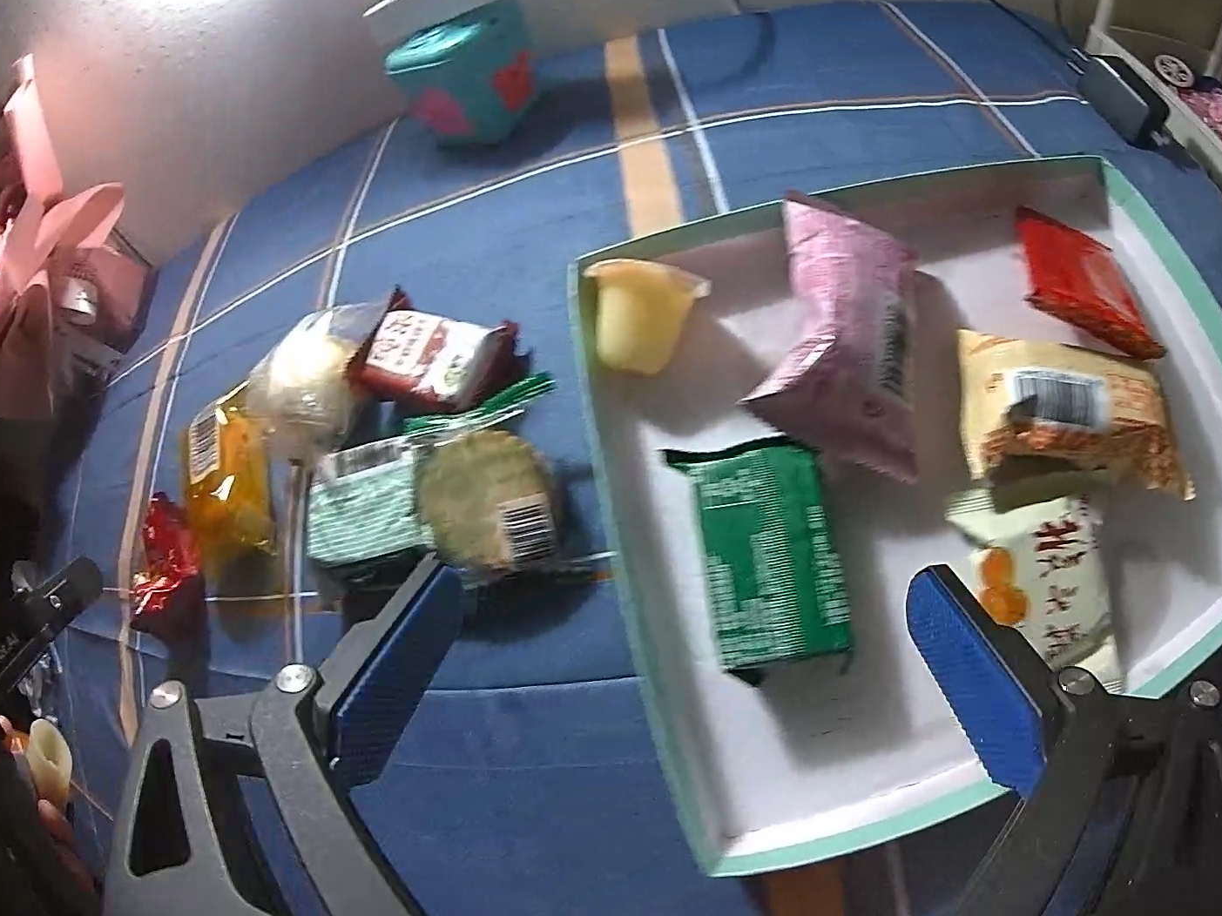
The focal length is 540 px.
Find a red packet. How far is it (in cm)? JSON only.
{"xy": [1085, 296], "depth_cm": 15.2}
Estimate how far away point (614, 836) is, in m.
0.143
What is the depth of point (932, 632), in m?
0.092
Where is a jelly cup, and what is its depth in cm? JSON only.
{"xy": [637, 313], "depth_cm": 19.4}
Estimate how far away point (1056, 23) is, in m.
0.333
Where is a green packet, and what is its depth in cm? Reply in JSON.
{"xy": [772, 553], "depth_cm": 15.4}
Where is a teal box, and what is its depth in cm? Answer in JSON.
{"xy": [467, 74], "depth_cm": 25.9}
